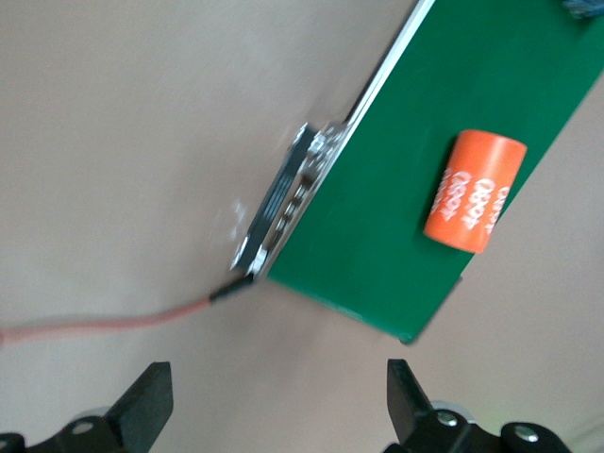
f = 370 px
the orange cylinder depth (from camera): 0.255 m
estimated width of the orange cylinder: 0.048 m
the orange cylinder long side: 0.085 m
